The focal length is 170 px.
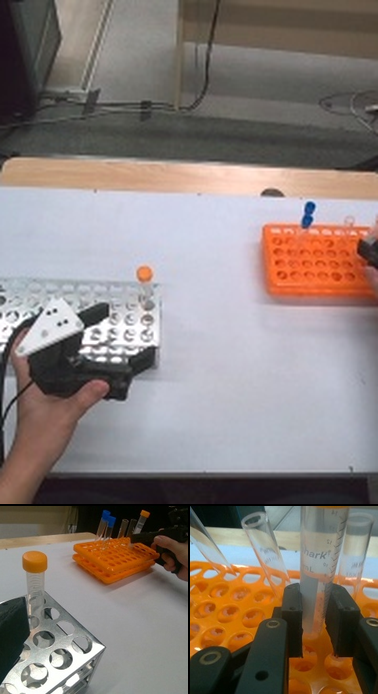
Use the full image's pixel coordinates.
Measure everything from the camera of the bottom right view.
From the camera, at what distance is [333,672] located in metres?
0.10

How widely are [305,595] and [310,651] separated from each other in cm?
3.9

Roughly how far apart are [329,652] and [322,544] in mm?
73

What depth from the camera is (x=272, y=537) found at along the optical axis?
0.10 m

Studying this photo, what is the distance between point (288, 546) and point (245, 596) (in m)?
0.20

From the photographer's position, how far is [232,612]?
148 millimetres

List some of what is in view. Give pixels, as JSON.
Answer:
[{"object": "orange screw cap", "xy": [326, 506]}]

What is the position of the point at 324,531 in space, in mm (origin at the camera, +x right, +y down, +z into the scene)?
(15, -25, 60)

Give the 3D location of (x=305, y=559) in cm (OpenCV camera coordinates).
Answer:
(0.9, -1.7, 7.2)

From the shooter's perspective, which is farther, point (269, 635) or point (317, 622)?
point (317, 622)

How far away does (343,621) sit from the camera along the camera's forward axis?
0.241ft

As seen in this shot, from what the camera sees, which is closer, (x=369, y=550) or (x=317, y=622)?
(x=317, y=622)

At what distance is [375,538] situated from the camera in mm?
310

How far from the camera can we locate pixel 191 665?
0.06 m

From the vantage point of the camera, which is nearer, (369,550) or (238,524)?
(369,550)

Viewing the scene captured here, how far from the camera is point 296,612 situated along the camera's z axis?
7.5 cm

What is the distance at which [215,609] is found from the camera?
5.79 inches

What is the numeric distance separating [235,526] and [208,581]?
1473 millimetres
